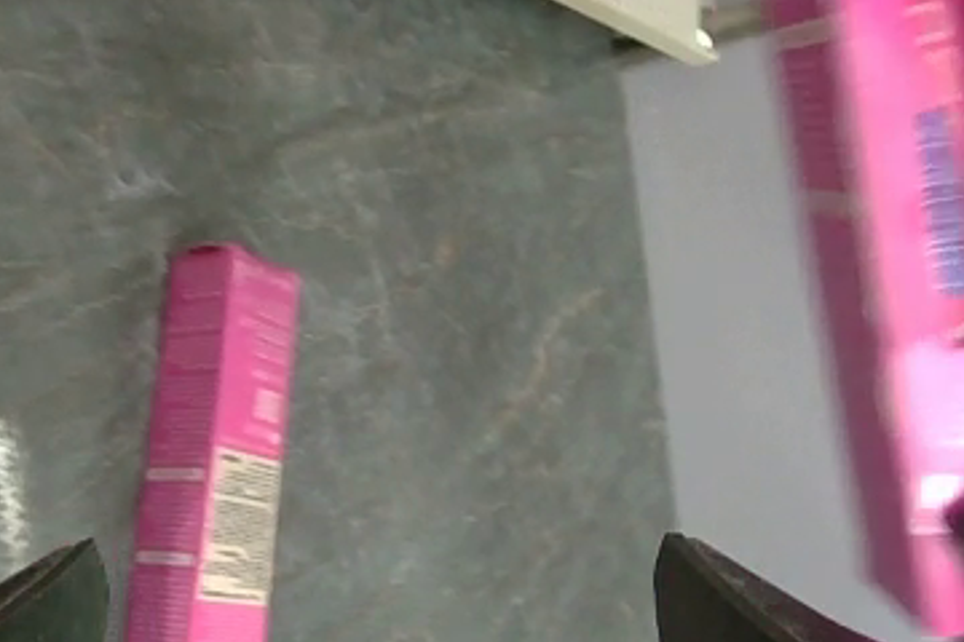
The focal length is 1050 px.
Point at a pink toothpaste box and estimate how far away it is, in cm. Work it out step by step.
Pixel: (228, 327)
Edge pixels: (141, 490), (277, 504)
Span in the image = √((277 − 141)² + (504 − 490)²) = 137 px
Real span ≈ 5.0 cm
Depth = focal length × real span / span in the image = 1050 × 5.0 / 137 = 38.3 cm
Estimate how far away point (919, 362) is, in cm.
18.3
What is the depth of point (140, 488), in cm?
38.2
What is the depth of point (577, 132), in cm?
68.8
